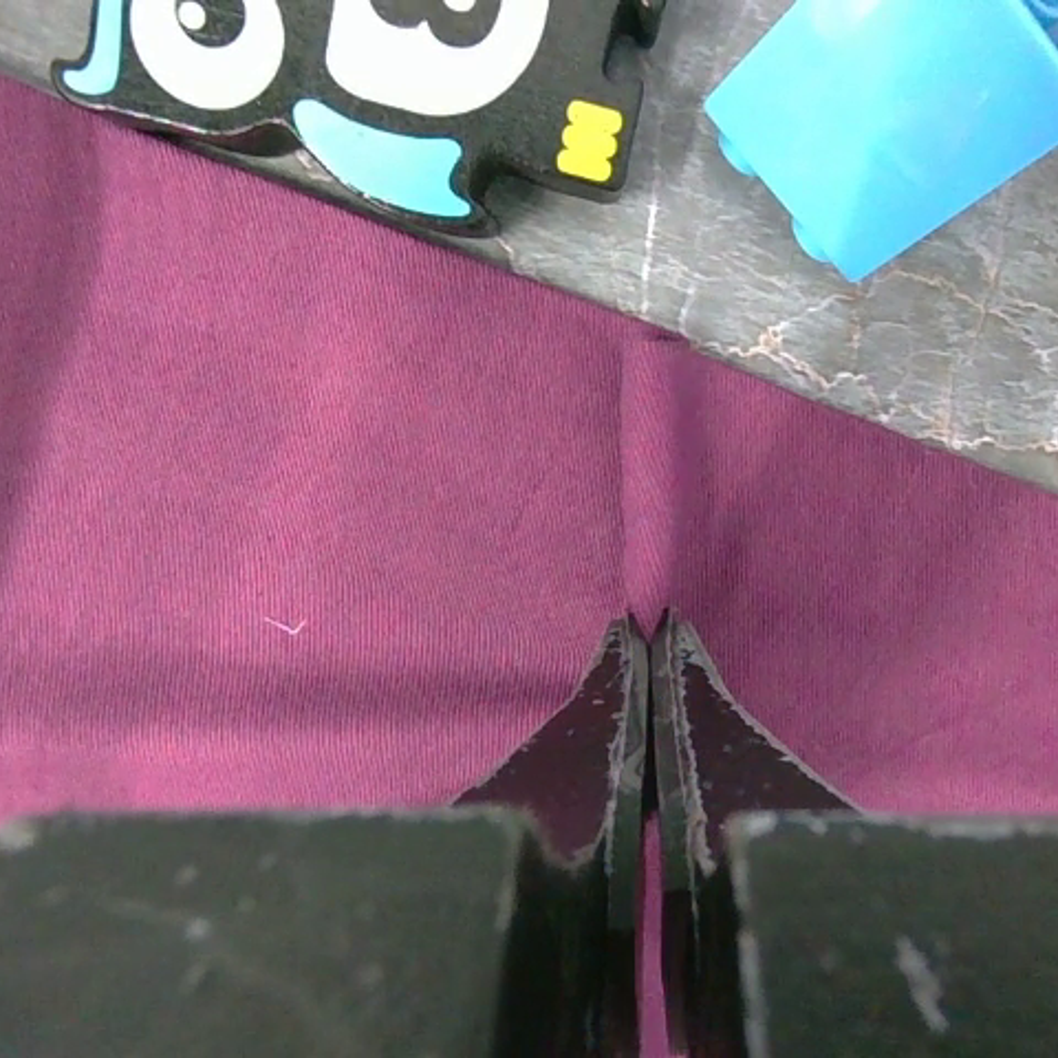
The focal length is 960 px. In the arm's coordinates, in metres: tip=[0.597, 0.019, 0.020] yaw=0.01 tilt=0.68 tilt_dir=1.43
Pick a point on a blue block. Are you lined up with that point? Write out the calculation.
Blue block: at (893, 100)
Spot straight below the gripper: (653, 635)
Error right in the picture ≈ 0.025 m
Error up in the picture ≈ 0.075 m
Picture right, in the arm's axes = (cos(yaw), sin(yaw)) = (cos(0.01), sin(0.01)) = (1.000, 0.010)
Picture up, in the arm's axes = (-sin(yaw), cos(yaw)) = (-0.010, 1.000)
Move = error right × picture right + error up × picture up = 0.025 × (1.000, 0.010) + 0.075 × (-0.010, 1.000) = (0.024, 0.075) m
Target = tip + move = (0.597, 0.019) + (0.024, 0.075) = (0.621, 0.094) m
Length of the move = √(0.024² + 0.075²) = 0.079 m
Lined up (within 0.02 m)? 0.079 ≥ 0.02, so no
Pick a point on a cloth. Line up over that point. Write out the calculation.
Cloth: at (232, 486)
Spot straight below the gripper: (653, 635)
Error right in the picture ≈ -0.063 m
Error up in the picture ≈ 0.026 m
Picture right, in the arm's axes = (cos(yaw), sin(yaw)) = (cos(0.01), sin(0.01)) = (1.000, 0.010)
Picture up, in the arm's axes = (-sin(yaw), cos(yaw)) = (-0.010, 1.000)
Move = error right × picture right + error up × picture up = -0.063 × (1.000, 0.010) + 0.026 × (-0.010, 1.000) = (-0.063, 0.025) m
Target = tip + move = (0.597, 0.019) + (-0.063, 0.025) = (0.534, 0.044) m
Length of the move = √((-0.063)² + 0.025²) = 0.068 m
Already lined up (within 0.02 m)? 0.068 ≥ 0.02, so no
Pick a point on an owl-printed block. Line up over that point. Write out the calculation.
Owl-printed block: at (433, 93)
Spot straight below the gripper: (653, 635)
Error right in the picture ≈ -0.029 m
Error up in the picture ≈ 0.076 m
Picture right, in the arm's axes = (cos(yaw), sin(yaw)) = (cos(0.01), sin(0.01)) = (1.000, 0.010)
Picture up, in the arm's axes = (-sin(yaw), cos(yaw)) = (-0.010, 1.000)
Move = error right × picture right + error up × picture up = -0.029 × (1.000, 0.010) + 0.076 × (-0.010, 1.000) = (-0.030, 0.076) m
Target = tip + move = (0.597, 0.019) + (-0.030, 0.076) = (0.567, 0.095) m
Length of the move = √((-0.030)² + 0.076²) = 0.082 m
Already lined up (within 0.02 m)? 0.082 ≥ 0.02, so no
